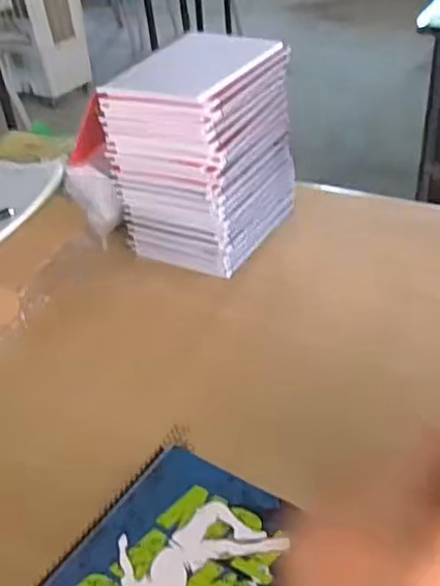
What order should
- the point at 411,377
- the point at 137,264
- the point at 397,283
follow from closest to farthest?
the point at 411,377, the point at 397,283, the point at 137,264

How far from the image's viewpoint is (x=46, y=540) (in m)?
0.69

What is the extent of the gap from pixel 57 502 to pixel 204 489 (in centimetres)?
26.6

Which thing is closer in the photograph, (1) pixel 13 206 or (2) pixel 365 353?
(2) pixel 365 353

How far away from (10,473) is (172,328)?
0.29 metres

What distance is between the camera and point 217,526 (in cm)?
48.1

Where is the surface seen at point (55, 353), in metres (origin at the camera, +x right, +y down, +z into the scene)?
(-0.205, 0.076, 0.832)

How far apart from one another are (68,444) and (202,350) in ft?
0.70

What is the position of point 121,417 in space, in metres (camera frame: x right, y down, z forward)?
(-0.117, 0.148, 0.783)

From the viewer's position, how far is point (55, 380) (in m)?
0.80

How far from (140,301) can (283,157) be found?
0.31 meters

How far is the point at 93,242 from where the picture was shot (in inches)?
40.51

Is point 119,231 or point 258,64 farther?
point 119,231

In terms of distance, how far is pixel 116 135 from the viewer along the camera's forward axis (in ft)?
2.99

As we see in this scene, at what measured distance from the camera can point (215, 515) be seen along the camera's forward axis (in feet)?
1.60

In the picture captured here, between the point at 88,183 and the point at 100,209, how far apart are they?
0.04 m

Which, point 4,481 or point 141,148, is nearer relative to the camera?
point 4,481

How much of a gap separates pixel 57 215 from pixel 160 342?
264 mm

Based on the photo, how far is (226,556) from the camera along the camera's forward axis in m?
0.46

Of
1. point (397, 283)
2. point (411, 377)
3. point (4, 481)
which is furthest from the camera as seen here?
point (397, 283)

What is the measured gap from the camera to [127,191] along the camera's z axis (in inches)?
37.77

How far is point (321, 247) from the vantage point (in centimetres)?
94.5

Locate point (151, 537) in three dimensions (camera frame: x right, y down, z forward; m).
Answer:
(-0.050, 0.179, 0.476)
